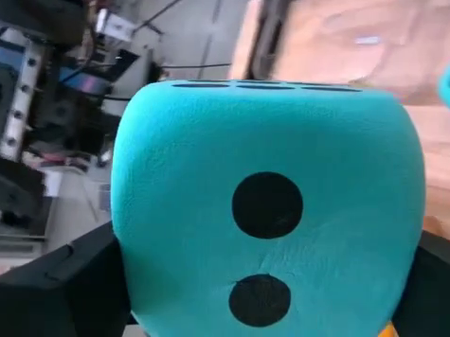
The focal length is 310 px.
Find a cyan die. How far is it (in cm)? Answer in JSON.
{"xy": [267, 204], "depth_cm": 7.4}
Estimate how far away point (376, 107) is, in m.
0.072
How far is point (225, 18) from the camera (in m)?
2.842
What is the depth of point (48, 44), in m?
0.225
